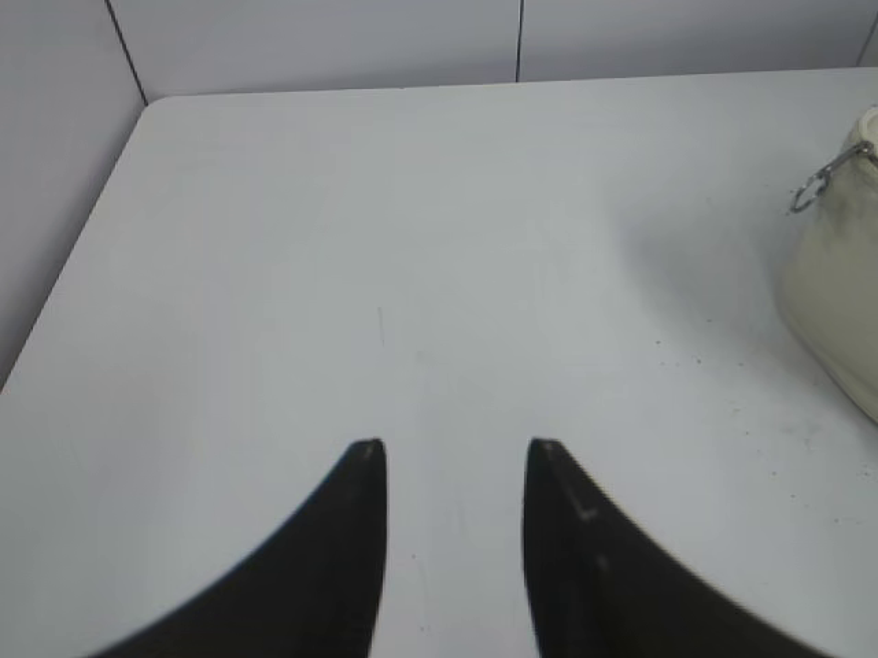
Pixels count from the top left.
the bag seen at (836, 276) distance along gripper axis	28.0cm
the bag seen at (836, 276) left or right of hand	Right
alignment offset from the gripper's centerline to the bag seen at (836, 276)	Right by 22.9cm, then down by 5.4cm
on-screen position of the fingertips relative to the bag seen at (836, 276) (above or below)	Below
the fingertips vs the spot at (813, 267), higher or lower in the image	Lower
